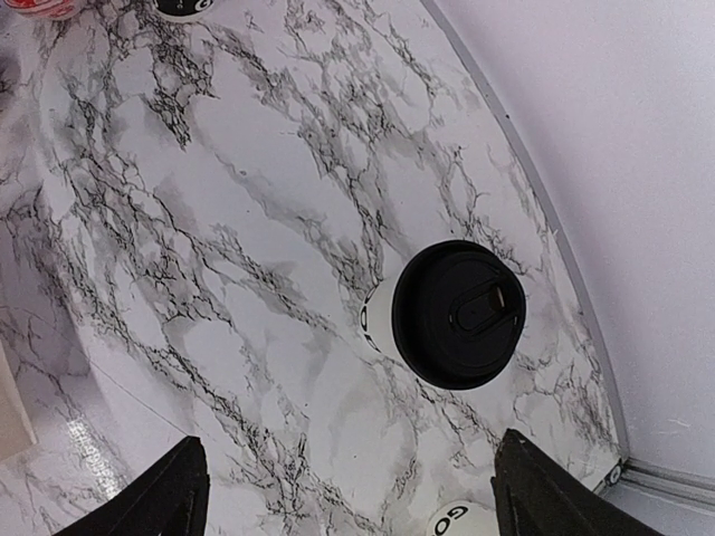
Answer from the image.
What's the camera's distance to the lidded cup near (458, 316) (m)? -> 0.206 m
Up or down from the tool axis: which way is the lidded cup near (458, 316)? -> down
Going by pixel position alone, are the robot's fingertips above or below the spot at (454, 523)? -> above
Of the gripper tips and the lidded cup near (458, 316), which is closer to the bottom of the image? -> the gripper tips
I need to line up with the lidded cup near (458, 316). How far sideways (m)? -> 0.060 m to the right
